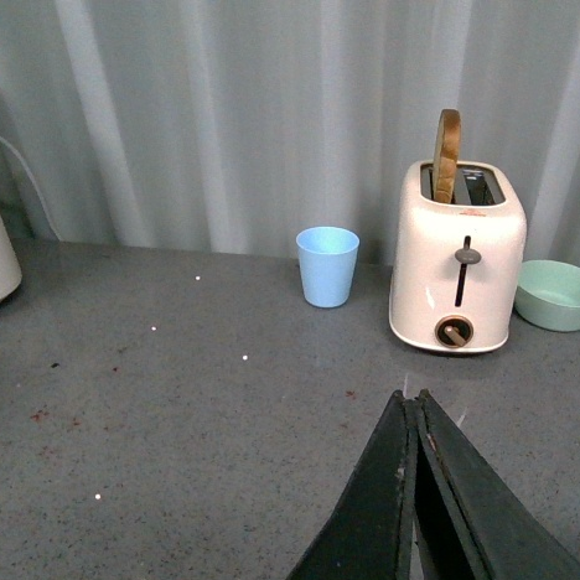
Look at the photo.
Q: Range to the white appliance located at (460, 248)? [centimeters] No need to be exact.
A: 47
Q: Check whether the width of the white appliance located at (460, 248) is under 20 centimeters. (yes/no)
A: yes
